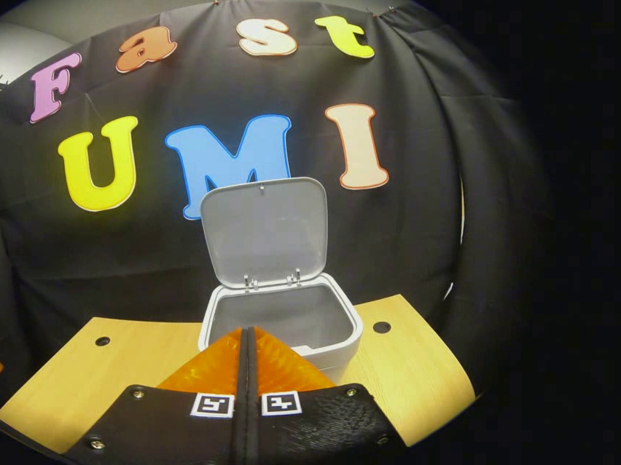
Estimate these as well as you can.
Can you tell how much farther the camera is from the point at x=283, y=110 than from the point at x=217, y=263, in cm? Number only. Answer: 20.6
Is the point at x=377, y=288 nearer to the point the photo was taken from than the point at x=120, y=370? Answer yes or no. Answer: No.
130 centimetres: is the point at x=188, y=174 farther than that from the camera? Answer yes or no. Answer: No.
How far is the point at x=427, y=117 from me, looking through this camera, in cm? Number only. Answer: 67.0
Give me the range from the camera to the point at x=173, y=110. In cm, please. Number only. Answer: 47.7
